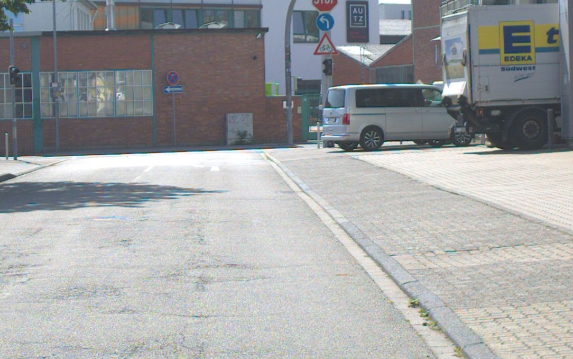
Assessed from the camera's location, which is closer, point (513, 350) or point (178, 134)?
point (513, 350)

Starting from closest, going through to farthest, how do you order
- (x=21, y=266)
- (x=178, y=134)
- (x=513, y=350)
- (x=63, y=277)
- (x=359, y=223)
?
(x=513, y=350) → (x=63, y=277) → (x=21, y=266) → (x=359, y=223) → (x=178, y=134)

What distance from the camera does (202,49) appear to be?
78749 millimetres

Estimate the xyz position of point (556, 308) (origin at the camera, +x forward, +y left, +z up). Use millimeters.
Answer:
(13181, -1949, -926)

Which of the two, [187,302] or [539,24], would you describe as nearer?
[187,302]

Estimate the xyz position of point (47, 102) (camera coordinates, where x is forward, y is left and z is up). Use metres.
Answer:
(77.24, 10.22, 3.24)

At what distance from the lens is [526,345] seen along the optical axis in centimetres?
1151

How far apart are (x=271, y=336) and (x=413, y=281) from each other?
11.5ft

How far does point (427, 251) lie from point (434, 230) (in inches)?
107

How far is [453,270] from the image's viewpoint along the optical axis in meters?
16.5

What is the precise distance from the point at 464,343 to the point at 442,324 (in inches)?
43.2

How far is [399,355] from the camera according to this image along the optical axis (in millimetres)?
11421

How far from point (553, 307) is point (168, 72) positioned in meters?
65.8

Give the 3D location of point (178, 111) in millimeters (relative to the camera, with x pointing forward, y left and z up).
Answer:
(78535, 4699, 2903)

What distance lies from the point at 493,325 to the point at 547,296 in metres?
1.34

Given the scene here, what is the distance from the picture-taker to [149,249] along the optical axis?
1943 centimetres

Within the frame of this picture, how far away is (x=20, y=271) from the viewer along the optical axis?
1700 cm

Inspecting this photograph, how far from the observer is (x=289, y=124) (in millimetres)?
79793

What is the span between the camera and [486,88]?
4508 centimetres

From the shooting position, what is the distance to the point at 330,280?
53.5 ft

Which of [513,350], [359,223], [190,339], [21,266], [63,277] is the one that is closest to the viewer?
[513,350]

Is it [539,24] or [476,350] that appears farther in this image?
[539,24]

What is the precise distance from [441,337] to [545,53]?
33.4 meters
